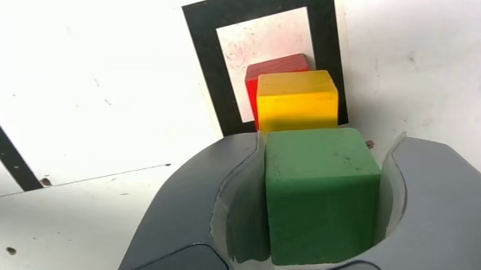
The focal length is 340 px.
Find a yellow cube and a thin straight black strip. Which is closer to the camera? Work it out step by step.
Yellow cube: at (294, 100), depth: about 17.0 cm
Thin straight black strip: at (4, 149), depth: about 27.5 cm
Compare the depths: 17.0 < 27.5
Closer: yellow cube
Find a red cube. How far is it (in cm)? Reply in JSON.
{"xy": [294, 63], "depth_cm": 21.8}
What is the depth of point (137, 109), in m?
0.256
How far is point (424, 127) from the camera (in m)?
0.261
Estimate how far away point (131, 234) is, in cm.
32.1
